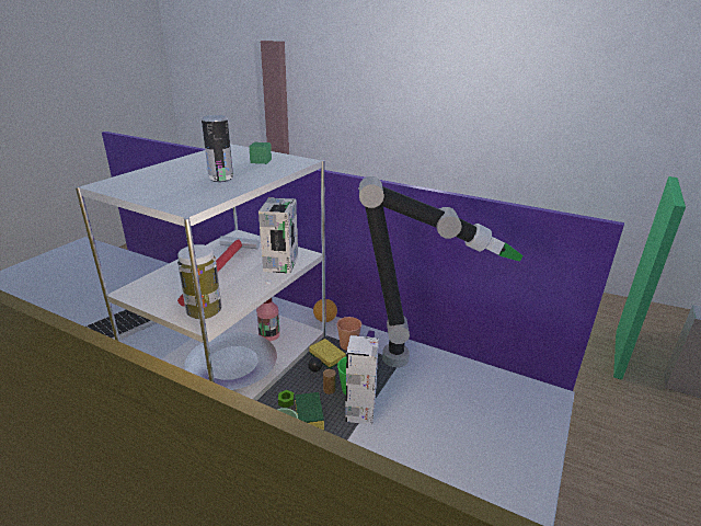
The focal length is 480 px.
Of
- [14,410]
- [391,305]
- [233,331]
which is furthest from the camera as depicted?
[233,331]

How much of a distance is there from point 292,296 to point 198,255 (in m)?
0.919

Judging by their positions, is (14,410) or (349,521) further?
(14,410)

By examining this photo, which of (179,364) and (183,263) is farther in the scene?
(179,364)

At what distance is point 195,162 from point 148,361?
2.315 ft

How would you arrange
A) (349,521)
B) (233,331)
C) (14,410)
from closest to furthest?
1. (349,521)
2. (14,410)
3. (233,331)

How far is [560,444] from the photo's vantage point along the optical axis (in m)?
1.102

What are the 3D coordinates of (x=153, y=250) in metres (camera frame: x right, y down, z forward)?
(-0.901, -0.058, 2.183)

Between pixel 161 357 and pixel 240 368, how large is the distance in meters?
0.249

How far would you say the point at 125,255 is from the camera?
190.0 centimetres

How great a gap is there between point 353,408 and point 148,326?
73.7cm

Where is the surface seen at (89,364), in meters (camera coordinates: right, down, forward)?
(-0.345, 0.134, 0.628)

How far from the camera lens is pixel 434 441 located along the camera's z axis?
110.4 centimetres

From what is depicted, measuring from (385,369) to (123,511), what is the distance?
2.360 ft

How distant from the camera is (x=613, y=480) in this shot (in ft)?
6.692

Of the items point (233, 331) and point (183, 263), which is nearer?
point (183, 263)

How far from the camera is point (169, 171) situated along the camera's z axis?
3.602ft

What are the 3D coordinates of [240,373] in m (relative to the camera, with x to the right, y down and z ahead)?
(-0.293, 0.293, 1.267)

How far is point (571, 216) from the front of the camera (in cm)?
126.6

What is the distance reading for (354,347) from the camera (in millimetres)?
1073

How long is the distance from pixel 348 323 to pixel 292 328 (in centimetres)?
17.7

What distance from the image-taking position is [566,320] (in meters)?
1.390

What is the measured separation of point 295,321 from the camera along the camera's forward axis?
4.881 feet
